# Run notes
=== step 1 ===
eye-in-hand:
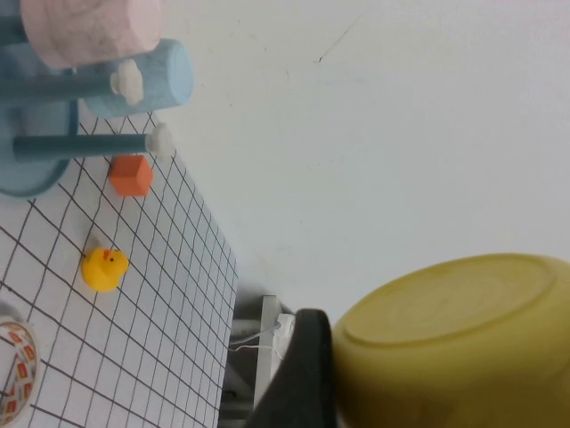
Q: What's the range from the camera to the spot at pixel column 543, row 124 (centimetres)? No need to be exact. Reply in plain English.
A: It's 72 centimetres away.
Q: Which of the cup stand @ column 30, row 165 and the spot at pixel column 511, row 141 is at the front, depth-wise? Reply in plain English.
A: the cup stand @ column 30, row 165
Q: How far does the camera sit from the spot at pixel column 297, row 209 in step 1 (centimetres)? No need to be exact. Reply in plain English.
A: I'd estimate 95 centimetres.
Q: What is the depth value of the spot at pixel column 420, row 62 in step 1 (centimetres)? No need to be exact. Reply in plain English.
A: Around 66 centimetres.
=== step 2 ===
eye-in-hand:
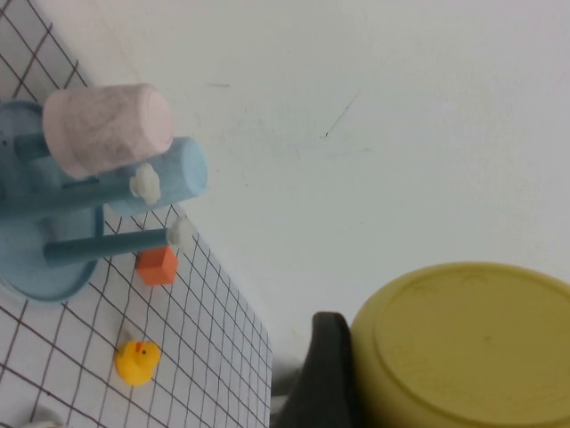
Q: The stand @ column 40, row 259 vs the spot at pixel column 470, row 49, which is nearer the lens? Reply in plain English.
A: The stand @ column 40, row 259 is closest.
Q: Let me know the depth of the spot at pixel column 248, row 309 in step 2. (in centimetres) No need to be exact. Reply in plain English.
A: It's 104 centimetres away.
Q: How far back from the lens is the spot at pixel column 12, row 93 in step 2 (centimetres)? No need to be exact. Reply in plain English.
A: Looks like 53 centimetres.
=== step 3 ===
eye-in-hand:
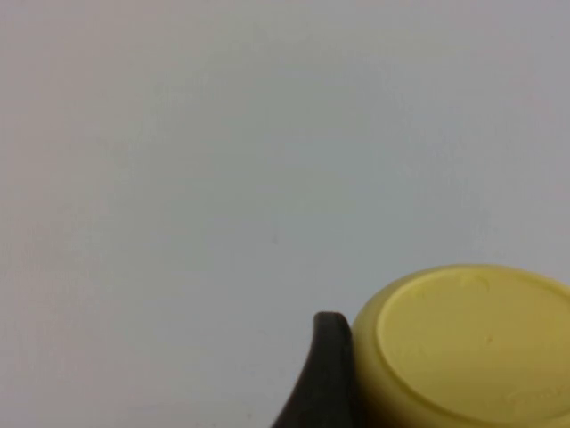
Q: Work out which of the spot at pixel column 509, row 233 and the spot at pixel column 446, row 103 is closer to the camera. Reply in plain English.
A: The spot at pixel column 446, row 103, by the look of it.
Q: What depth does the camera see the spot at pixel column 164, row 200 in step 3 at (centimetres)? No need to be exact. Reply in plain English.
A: About 61 centimetres.
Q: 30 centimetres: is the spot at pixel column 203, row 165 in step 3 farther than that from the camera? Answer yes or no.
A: yes
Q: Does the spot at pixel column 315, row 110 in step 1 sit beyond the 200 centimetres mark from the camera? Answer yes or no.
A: no
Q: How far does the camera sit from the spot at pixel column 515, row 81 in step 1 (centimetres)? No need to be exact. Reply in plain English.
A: 67 centimetres.
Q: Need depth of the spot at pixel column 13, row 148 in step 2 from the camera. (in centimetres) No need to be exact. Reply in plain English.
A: It's 50 centimetres away.
